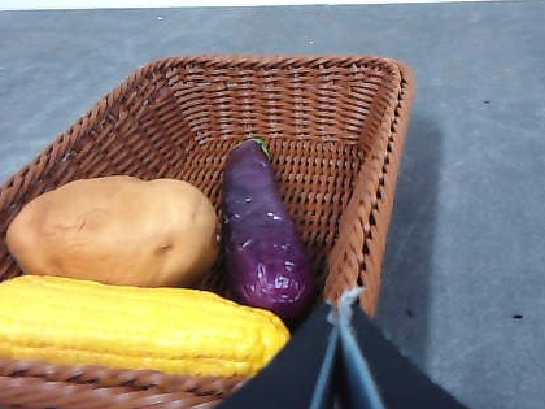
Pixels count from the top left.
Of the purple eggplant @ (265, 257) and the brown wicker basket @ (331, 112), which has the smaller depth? The purple eggplant is closest.
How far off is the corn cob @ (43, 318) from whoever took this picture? It's roughly 8.9 inches from the lens.
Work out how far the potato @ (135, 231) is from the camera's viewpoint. Approximately 9.9 inches.
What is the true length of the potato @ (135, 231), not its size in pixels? Approximately 3.5 inches.
